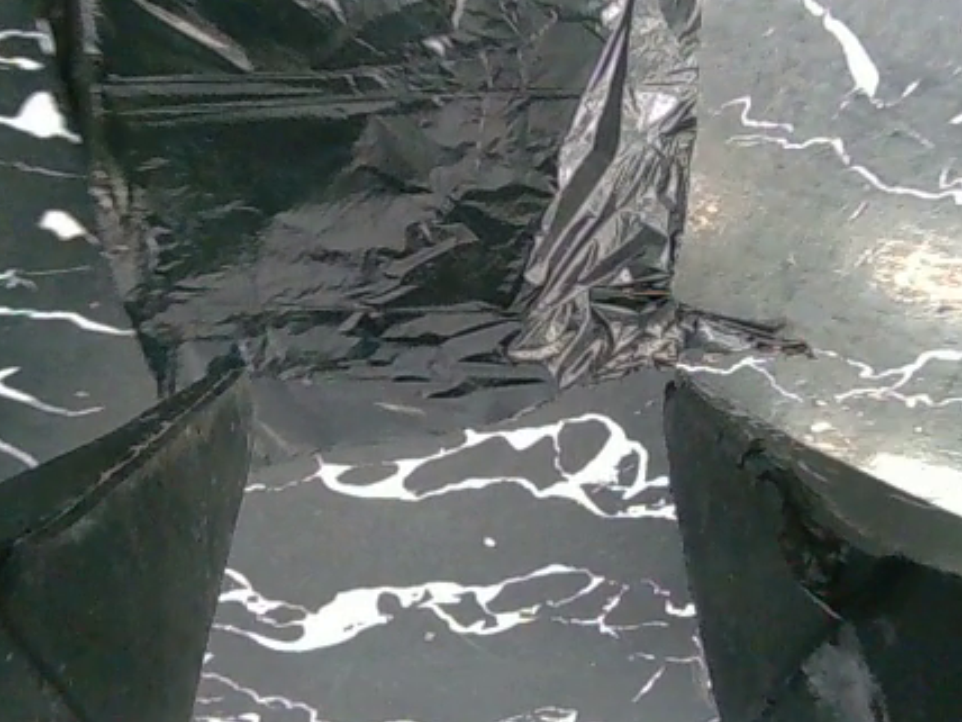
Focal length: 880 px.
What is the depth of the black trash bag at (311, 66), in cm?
15.9
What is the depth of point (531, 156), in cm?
16.6
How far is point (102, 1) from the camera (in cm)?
14.7
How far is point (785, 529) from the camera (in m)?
0.095
